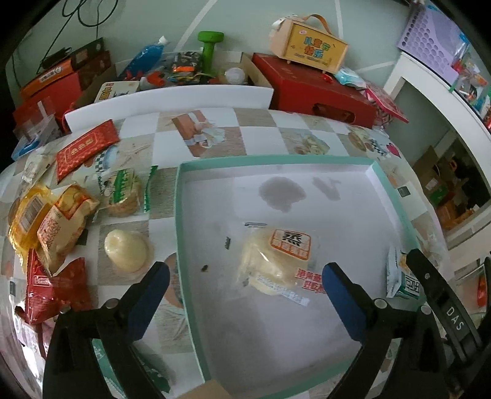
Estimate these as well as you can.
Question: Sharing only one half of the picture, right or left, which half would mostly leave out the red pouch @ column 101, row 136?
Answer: right

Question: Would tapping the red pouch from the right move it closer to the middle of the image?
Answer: no

